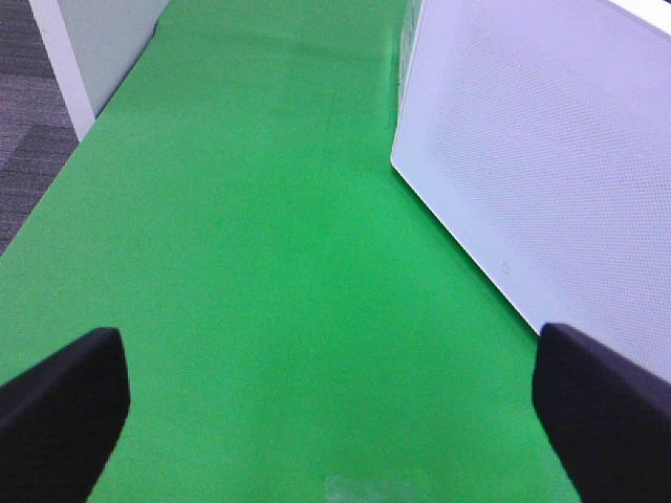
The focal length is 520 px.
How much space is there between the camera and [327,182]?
1.743ft

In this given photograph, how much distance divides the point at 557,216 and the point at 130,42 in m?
0.550

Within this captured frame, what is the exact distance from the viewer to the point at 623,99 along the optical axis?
0.943 ft

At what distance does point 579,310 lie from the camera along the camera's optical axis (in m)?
0.371

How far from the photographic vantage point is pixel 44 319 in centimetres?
41.6

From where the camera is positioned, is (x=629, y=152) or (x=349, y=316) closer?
(x=629, y=152)

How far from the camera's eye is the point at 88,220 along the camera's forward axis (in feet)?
1.597

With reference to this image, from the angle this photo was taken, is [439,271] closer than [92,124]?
Yes

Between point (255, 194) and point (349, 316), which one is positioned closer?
point (349, 316)

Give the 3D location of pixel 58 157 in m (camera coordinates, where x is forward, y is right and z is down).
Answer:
(1.596, -0.842, -0.217)

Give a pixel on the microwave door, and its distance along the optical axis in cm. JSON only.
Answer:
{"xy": [545, 157], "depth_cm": 35.0}

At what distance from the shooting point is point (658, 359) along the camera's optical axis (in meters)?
0.326

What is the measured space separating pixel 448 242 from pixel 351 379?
0.166 m

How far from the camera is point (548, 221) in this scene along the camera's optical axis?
1.205 feet

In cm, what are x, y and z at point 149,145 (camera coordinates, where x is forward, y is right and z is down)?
(56.0, -19.8, -9.0)

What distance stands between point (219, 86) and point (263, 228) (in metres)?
0.239

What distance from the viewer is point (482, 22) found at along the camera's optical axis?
0.360 m

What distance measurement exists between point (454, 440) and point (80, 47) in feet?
1.715
